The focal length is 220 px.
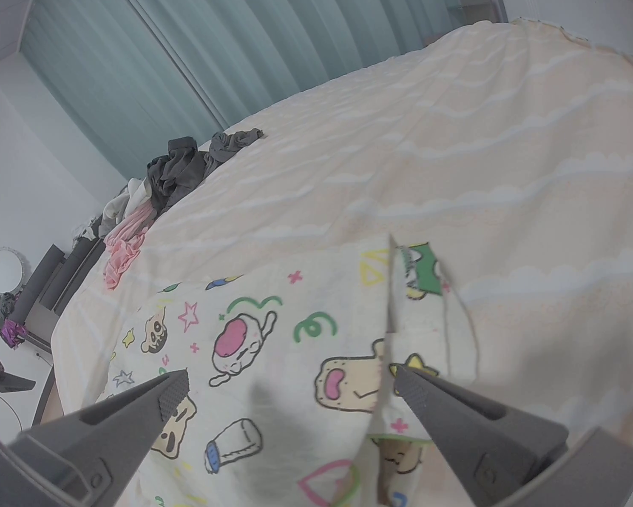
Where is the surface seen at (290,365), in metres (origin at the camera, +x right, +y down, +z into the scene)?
(-0.011, 0.054, 0.098)

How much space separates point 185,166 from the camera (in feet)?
1.726

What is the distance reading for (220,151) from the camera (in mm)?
568

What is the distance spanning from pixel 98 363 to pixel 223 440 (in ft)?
1.208

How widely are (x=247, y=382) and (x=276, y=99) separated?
154.1 cm

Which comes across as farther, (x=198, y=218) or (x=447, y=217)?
(x=198, y=218)

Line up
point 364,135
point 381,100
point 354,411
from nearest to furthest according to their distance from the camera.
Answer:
point 354,411 < point 364,135 < point 381,100

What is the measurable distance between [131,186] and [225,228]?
0.520 metres

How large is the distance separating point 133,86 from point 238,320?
2176mm

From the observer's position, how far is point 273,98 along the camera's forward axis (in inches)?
47.77

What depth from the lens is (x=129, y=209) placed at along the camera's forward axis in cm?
50.2

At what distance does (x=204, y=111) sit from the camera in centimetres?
129.5

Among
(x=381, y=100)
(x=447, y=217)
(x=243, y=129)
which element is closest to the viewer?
(x=447, y=217)

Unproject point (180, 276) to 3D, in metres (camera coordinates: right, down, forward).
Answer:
(-0.196, 0.033, 0.279)

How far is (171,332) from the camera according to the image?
5.68 inches

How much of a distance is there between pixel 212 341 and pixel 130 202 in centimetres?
64.9

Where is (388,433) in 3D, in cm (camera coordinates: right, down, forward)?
(3.3, 7.4, 7.4)

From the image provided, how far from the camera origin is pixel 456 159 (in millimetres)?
187

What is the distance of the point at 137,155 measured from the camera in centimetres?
166.2

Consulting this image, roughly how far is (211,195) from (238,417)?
471 millimetres

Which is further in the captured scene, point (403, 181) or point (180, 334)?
point (403, 181)

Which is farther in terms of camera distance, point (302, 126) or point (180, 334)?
point (302, 126)

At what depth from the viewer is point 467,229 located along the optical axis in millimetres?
147
